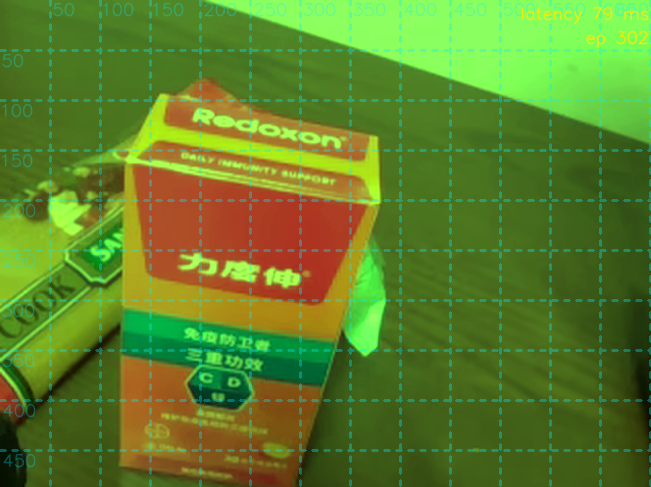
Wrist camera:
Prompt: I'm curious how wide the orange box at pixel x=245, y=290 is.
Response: 0.07 m

